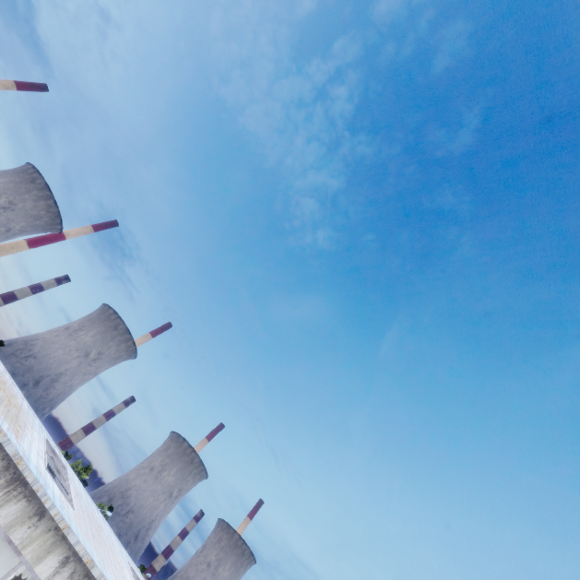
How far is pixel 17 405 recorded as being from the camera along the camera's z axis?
12500mm

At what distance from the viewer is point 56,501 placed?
31.1ft

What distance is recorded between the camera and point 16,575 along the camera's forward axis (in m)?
19.3

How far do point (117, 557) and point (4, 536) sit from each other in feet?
23.6

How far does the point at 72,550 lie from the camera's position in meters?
9.44

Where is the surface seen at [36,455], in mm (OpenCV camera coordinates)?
(-8981, 5861, 10486)

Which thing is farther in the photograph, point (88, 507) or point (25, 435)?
point (88, 507)

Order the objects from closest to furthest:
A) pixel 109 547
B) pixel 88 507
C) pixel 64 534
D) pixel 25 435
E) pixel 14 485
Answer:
pixel 14 485, pixel 64 534, pixel 25 435, pixel 109 547, pixel 88 507

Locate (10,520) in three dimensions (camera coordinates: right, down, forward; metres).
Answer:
(-8.14, 6.73, 8.63)

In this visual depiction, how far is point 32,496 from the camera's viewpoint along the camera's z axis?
9031 mm

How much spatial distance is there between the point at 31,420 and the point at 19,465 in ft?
20.3

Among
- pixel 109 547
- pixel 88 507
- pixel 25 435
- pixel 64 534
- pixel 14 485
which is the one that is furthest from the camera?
pixel 88 507

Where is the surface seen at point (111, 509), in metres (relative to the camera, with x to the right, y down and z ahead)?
(-33.35, 41.03, 55.20)

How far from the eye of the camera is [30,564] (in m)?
8.76

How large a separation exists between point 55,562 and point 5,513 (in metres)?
2.24

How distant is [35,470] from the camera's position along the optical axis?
9218 millimetres

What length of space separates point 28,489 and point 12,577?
19.0 meters

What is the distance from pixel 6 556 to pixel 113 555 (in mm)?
13455

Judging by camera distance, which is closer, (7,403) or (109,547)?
(7,403)

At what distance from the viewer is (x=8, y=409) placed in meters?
10.5

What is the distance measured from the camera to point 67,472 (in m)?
13.9

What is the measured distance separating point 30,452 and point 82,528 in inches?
132
